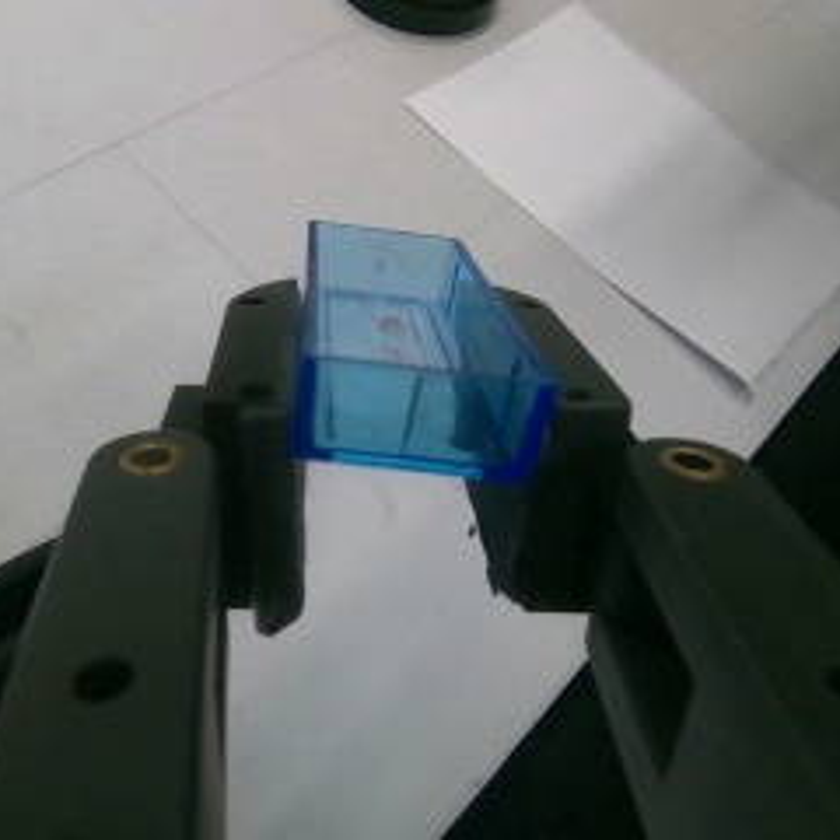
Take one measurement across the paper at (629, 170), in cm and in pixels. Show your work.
Actual size ≈ 14.8 cm
Endpoints: (485, 60), (813, 311)
Apparent size = √((813 - 485)² + (311 - 60)²) = 413 px
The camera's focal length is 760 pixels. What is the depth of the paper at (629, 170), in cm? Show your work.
Distance from the camera = focal length × actual size / apparent size = 760 × 14.8 / 413 = 27.2 cm
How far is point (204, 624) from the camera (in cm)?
5.8
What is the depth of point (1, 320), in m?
0.200
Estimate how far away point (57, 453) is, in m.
0.185
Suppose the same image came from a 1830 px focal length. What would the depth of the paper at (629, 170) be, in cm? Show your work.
Distance from the camera = focal length × actual size / apparent size = 1830 × 14.8 / 413 = 65.6 cm
